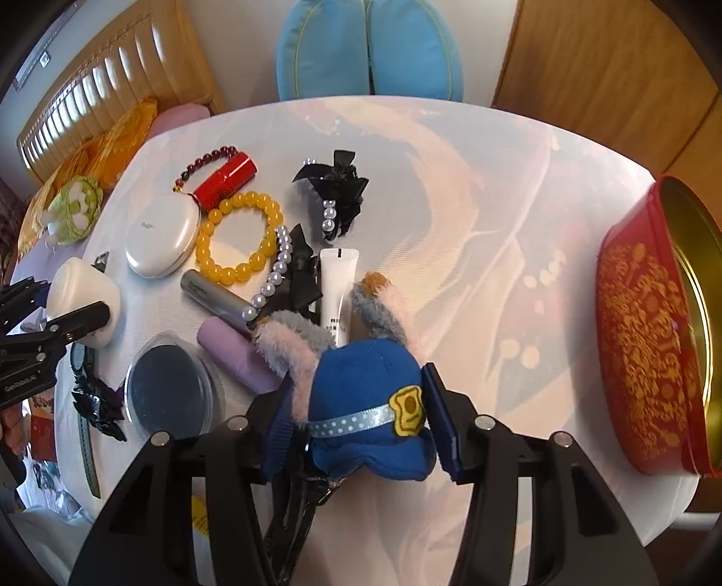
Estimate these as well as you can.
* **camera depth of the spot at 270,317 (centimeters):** 11.5
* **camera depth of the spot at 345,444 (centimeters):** 8.9
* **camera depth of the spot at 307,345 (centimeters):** 10.6
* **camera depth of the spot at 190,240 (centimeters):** 17.2
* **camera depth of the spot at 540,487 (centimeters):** 5.7
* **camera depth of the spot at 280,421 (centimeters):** 8.3
